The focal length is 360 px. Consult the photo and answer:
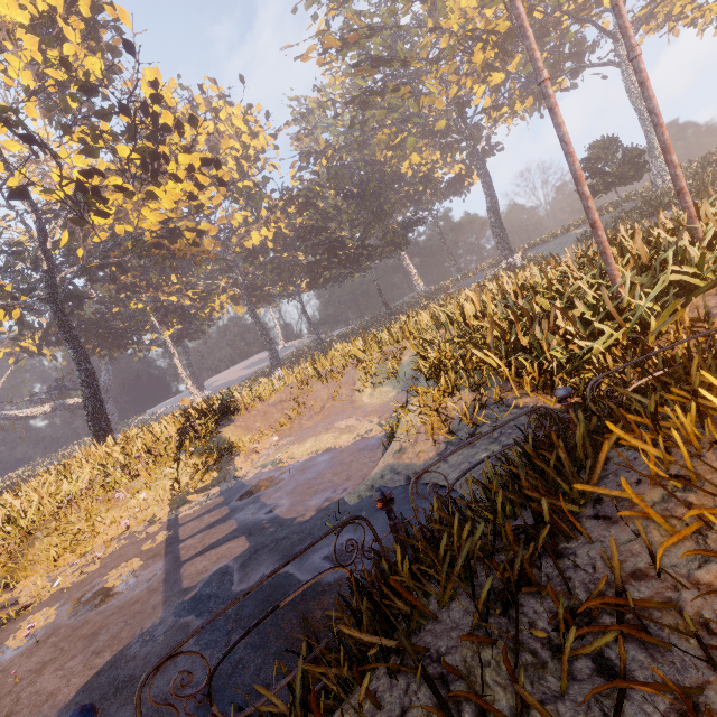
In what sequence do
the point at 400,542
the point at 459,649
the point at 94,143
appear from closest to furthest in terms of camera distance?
the point at 459,649 → the point at 400,542 → the point at 94,143

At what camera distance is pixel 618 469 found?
8.16 feet

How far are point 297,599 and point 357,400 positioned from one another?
32.4ft

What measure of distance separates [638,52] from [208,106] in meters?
43.3

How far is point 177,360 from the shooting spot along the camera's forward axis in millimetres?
45969

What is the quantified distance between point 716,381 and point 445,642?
82.2 inches

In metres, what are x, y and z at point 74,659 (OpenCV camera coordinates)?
(-3.85, 4.07, 4.86)

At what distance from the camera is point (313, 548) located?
523 cm

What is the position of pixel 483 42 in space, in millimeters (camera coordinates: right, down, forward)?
(9315, -23601, 26734)

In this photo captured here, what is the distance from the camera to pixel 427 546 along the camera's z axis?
238cm

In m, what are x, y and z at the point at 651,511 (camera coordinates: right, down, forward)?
(1.35, 0.70, 1.65)

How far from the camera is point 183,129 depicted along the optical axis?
20078mm

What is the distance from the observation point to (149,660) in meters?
4.21

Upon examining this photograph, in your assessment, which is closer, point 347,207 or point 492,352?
point 492,352

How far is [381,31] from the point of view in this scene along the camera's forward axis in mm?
28500

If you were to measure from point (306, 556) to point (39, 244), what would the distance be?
87.5 feet

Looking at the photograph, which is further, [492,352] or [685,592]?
[492,352]

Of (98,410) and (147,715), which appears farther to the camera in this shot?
(98,410)

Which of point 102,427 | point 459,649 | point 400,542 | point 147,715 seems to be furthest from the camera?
point 102,427

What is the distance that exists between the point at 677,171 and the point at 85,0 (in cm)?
3254

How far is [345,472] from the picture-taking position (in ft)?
25.7

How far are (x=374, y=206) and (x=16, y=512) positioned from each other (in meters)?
37.5

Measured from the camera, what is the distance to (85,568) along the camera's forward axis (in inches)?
328
